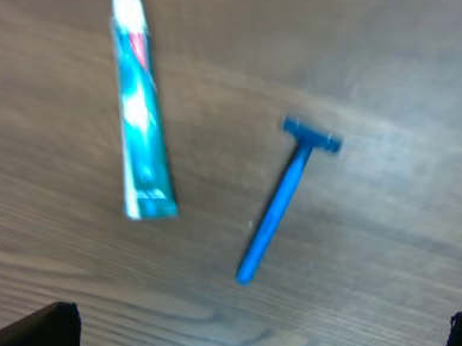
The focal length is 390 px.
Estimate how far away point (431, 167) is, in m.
0.254
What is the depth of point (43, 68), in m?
0.267
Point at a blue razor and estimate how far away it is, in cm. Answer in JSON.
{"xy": [312, 139], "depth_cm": 24.8}
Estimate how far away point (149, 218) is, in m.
0.268
